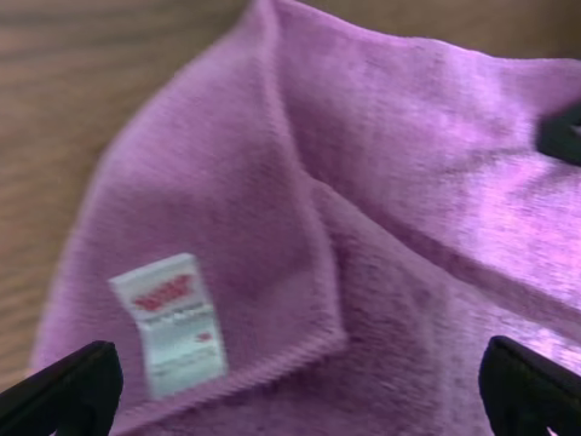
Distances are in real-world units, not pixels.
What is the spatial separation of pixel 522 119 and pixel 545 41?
5.3 centimetres

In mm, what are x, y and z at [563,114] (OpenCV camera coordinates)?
(112, -43, 160)

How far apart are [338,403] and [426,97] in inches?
4.96

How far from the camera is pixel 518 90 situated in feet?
0.555

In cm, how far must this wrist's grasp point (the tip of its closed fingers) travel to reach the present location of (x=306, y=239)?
3.1

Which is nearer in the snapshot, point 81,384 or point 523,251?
point 81,384

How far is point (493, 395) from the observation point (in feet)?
0.294

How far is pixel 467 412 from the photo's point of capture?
0.130 meters

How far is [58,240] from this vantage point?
0.147 metres

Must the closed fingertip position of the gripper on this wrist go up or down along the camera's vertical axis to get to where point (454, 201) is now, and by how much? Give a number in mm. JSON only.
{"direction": "up", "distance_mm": 41}

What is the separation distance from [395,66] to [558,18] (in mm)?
96

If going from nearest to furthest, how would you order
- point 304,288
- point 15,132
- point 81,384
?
point 81,384 → point 304,288 → point 15,132

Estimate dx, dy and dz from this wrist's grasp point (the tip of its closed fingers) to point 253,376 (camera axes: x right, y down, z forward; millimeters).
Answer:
(-9, 6, 5)

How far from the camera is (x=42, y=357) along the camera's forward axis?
133 millimetres

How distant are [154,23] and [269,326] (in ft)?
0.458

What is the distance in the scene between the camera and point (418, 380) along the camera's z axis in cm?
13.0

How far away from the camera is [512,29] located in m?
0.186

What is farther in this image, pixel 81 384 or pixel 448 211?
pixel 448 211

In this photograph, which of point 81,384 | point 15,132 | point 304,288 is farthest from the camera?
point 15,132

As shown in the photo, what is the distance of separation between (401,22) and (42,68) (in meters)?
0.156

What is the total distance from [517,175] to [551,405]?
0.115m

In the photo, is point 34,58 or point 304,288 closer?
point 304,288

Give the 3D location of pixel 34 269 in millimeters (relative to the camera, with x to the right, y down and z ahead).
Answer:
(-94, 19, 144)

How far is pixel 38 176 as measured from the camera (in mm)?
151

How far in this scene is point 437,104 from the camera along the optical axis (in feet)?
0.544

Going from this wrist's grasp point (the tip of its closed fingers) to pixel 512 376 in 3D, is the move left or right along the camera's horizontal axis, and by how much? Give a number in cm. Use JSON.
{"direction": "right", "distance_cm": 4.7}

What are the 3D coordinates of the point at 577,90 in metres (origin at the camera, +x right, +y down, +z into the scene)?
(0.126, -0.056, 0.169)
